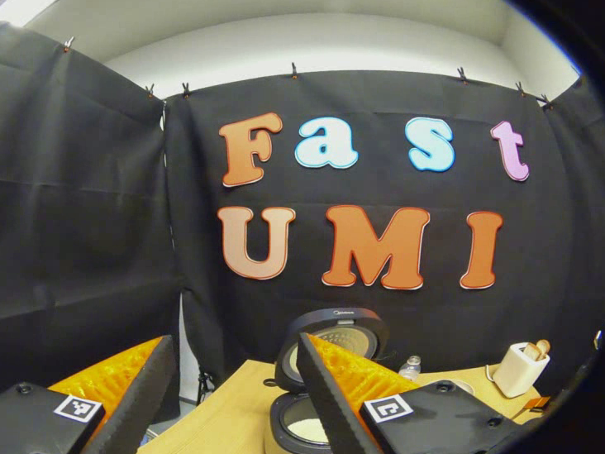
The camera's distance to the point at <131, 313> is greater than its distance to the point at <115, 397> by 27 in.
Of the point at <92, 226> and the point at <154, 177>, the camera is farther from the point at <154, 177>.
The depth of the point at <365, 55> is 39 in.
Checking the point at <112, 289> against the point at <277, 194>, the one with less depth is the point at <112, 289>.
